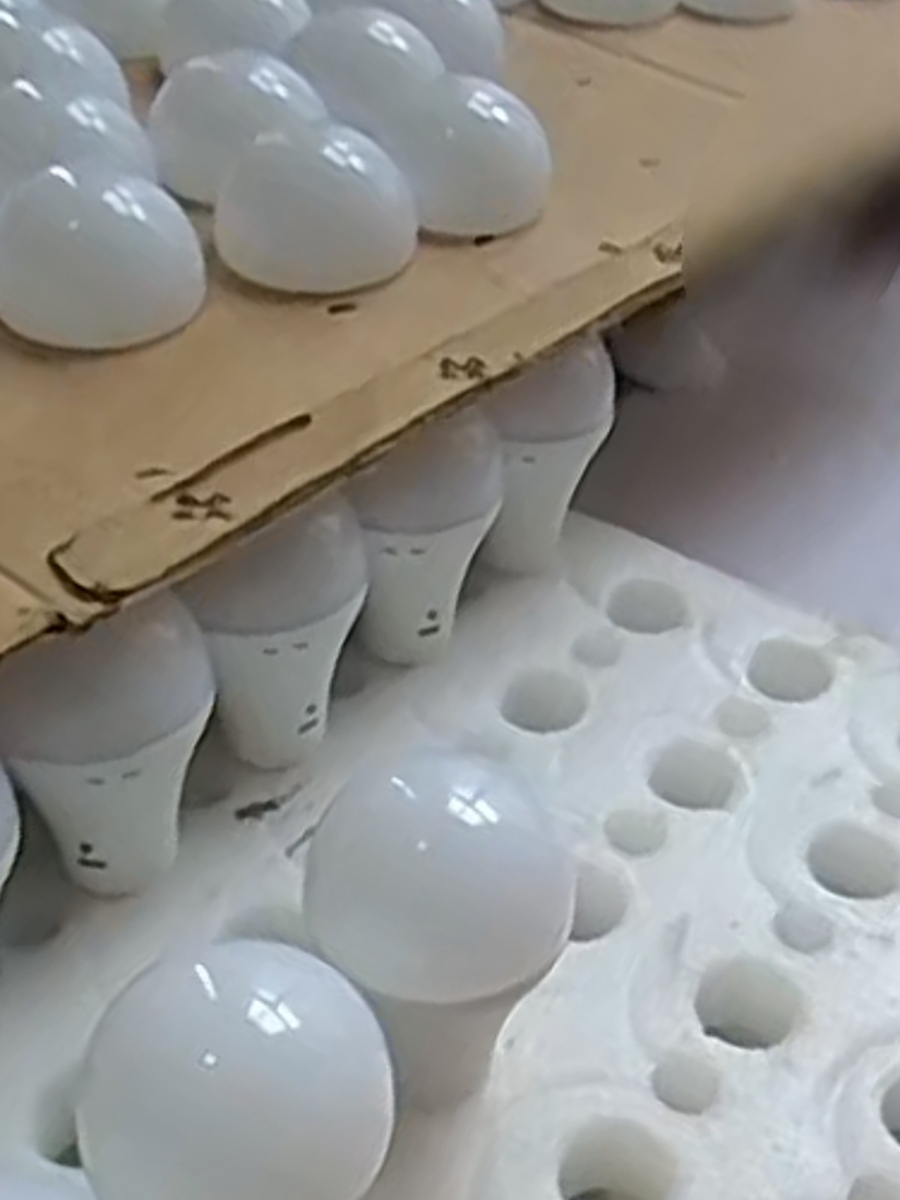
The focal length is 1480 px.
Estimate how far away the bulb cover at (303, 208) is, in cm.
50.2
